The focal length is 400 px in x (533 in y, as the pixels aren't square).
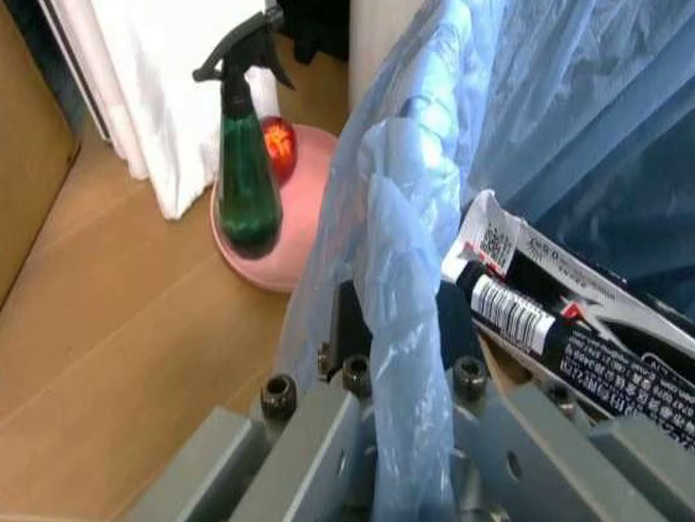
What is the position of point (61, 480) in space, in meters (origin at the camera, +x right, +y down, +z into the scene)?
(-0.292, 0.168, 0.410)

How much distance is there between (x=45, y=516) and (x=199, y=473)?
17.81 inches

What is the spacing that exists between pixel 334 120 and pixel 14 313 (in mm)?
461

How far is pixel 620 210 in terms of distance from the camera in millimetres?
205

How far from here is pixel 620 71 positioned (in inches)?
6.96

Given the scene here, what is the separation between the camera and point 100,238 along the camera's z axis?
1.743ft

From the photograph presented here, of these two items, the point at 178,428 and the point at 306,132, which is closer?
the point at 178,428

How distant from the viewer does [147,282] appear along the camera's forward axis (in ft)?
1.664

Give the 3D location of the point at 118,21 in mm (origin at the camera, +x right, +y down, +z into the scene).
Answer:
(-219, -172, 390)

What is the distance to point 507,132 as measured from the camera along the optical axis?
0.203 meters

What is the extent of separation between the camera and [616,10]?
16.8 cm

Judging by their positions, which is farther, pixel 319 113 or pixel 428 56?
pixel 319 113

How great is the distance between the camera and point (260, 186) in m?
0.467

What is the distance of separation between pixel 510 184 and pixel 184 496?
0.644ft

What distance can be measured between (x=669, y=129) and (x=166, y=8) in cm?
43.3

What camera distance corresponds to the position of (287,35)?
717 mm

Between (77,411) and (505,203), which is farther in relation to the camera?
(77,411)

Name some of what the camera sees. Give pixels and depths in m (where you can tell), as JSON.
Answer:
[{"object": "pink dish", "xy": [297, 202], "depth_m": 0.557}, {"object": "black-and-white wrapper", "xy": [571, 344]}]
